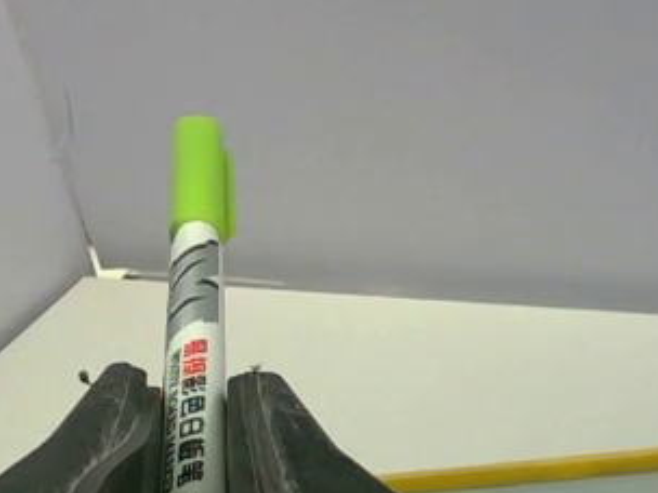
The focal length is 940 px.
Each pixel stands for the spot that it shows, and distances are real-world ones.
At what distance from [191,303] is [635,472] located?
0.168 m

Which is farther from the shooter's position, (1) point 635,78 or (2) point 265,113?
(2) point 265,113

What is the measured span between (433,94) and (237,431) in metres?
0.618

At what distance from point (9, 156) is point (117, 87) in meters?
0.123

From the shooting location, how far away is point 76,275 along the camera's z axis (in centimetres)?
93.7

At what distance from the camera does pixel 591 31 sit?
0.646 m

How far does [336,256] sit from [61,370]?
0.848 ft

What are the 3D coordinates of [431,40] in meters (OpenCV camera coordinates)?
(0.071, -0.148, 0.695)

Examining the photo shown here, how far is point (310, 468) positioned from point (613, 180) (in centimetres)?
63.4

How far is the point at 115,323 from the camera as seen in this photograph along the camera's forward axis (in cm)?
84.1

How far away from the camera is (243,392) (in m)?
0.124

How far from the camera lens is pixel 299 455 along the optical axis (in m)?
0.101

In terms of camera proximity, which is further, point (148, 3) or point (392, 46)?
point (148, 3)

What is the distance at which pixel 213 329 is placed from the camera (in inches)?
6.00

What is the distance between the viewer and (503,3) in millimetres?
660

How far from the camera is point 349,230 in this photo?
0.813m

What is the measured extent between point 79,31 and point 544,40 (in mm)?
402

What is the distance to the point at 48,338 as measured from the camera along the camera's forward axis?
33.14 inches

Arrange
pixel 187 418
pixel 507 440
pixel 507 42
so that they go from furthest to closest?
pixel 507 42, pixel 507 440, pixel 187 418

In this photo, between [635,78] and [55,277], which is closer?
[635,78]

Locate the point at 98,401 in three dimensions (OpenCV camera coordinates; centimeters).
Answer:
(-3.0, 2.0, 11.8)

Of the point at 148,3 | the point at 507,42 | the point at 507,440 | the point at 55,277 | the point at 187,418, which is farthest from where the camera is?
the point at 55,277

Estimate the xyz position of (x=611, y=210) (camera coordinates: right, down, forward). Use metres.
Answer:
(0.200, -0.025, 0.707)
